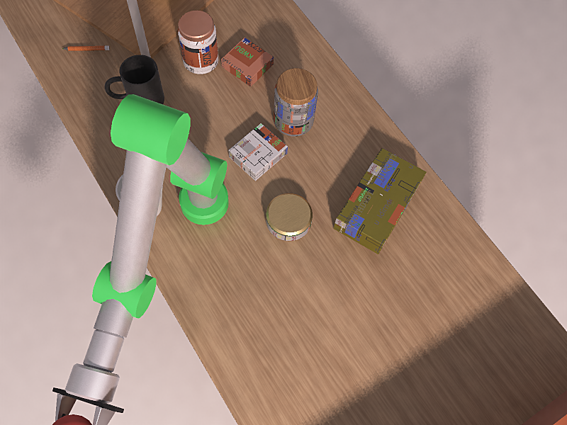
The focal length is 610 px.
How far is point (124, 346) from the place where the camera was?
175.7 cm

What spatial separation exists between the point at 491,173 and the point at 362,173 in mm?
999

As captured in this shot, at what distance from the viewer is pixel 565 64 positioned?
2243mm

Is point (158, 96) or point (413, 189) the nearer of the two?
point (413, 189)

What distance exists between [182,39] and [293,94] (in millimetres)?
259

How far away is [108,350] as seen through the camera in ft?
3.015

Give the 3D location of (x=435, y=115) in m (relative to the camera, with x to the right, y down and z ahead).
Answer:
(0.527, -0.338, 2.128)

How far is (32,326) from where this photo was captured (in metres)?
1.770

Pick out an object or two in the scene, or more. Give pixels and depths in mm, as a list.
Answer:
- jar [198,42]: 1192 mm
- box [258,151]: 1177 mm

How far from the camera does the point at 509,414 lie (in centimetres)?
102.0

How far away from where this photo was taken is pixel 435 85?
7.156 feet

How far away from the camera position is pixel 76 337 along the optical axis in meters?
1.762

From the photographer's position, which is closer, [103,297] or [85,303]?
[103,297]

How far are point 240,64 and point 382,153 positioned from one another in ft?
1.150

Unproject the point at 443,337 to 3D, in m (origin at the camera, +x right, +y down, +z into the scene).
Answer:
(0.278, 0.218, 1.069)

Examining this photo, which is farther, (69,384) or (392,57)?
(392,57)

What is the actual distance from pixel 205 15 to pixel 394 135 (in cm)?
44.2

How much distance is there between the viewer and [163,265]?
1104 mm
